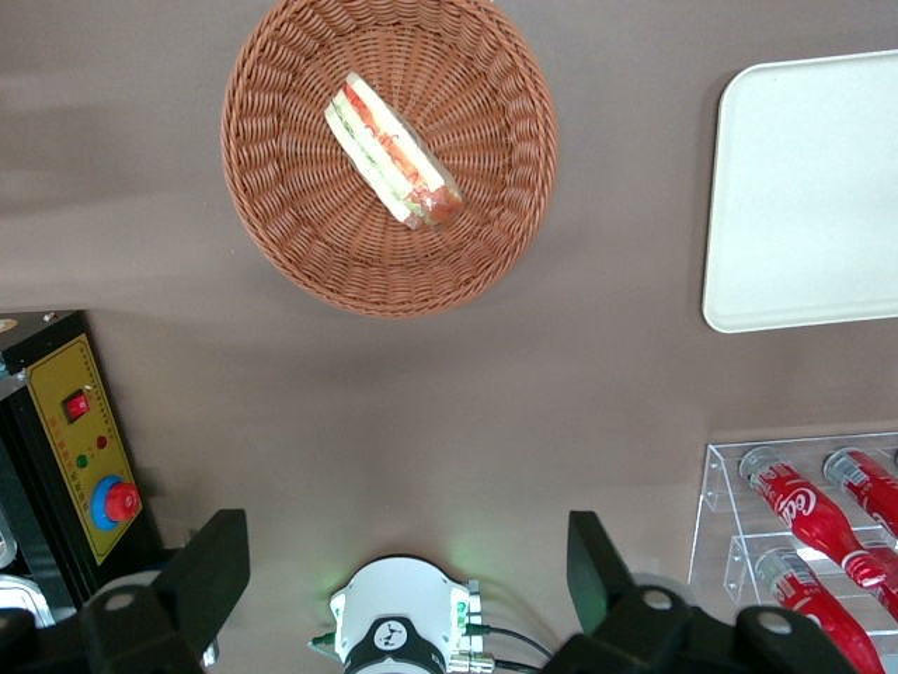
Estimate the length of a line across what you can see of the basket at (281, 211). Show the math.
Physical size ≈ 29.0 cm
Opposite edges: (223, 158), (556, 158)
Size in the image = 556 − 223 = 333 px
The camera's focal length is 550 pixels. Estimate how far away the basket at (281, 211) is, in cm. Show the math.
Distance = focal length × physical size / size in the image = 550 × 29.0 / 333 = 47.9 cm
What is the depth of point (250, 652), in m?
0.787
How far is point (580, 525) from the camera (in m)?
0.136
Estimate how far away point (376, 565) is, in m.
0.712
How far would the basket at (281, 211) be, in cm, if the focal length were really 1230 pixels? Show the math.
Distance = focal length × physical size / size in the image = 1230 × 29.0 / 333 = 107.1 cm
